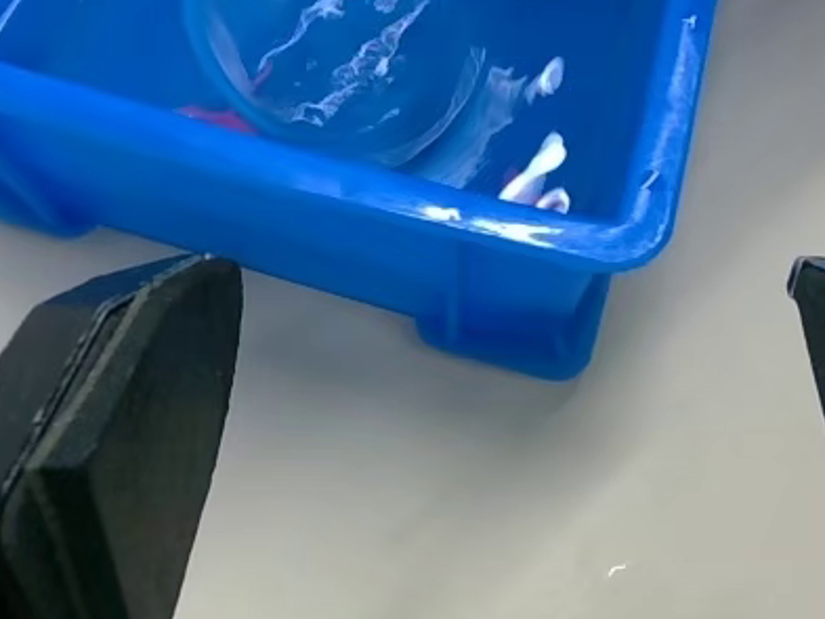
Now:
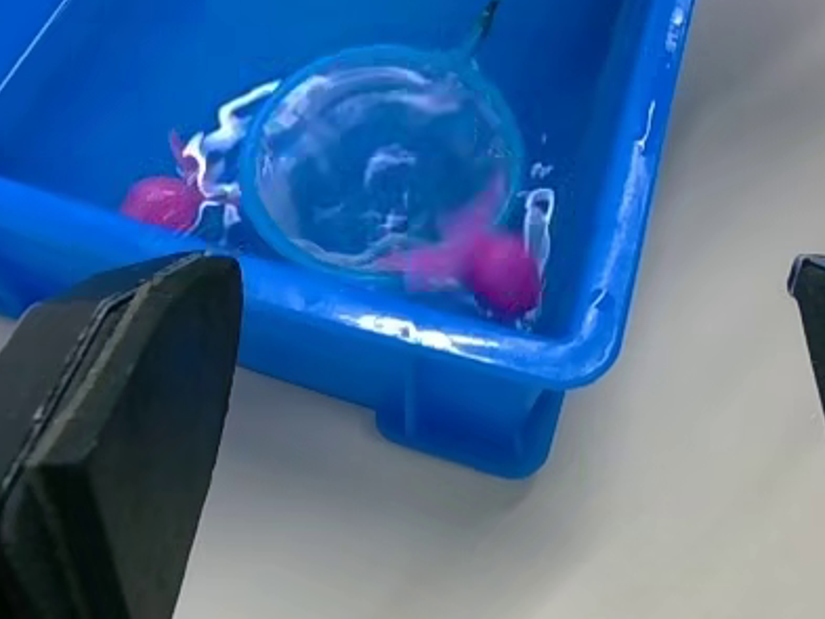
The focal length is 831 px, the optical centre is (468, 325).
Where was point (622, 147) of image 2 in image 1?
[664, 30]
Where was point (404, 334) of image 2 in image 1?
[451, 221]
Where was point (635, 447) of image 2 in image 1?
[676, 350]
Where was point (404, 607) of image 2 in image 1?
[447, 510]
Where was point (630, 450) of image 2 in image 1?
[672, 353]
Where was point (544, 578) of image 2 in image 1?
[587, 480]
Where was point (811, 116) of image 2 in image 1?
out of view
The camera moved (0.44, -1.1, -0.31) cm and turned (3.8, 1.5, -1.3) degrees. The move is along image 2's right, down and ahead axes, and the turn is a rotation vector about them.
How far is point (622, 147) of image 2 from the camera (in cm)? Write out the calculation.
Same point in image 1: (664, 30)
Lens distortion: small
Without the rotation = (664, 30) rotated by (-3.8, -1.5, 1.3) degrees = (643, 96)
Parallax in y = 96 − 147 = -51 px
Pixels from centre = 96 − 325 = -229 px
Depth = (focal length × move down − pixels from centre × move ahead) / parallax = (831 × (-1.1) − (-229) × (-0.31)) / (-51) = (-914.1 − 70.99) / (-51) = -985.09 / (-51) = 19.3 cm
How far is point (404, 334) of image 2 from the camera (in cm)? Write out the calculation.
Same point in image 1: (451, 221)
Lens distortion: small
Without the rotation = (451, 221) rotated by (-3.8, -1.5, 1.3) degrees = (431, 276)
Parallax in y = 276 − 334 = -58 px
Pixels from centre = 276 − 325 = -49 px
Depth = (focal length × move down − pixels from centre × move ahead) / parallax = (831 × (-1.1) − (-49) × (-0.31)) / (-58) = (-914.1 − 15.19) / (-58) = -929.29 / (-58) = 16.0 cm
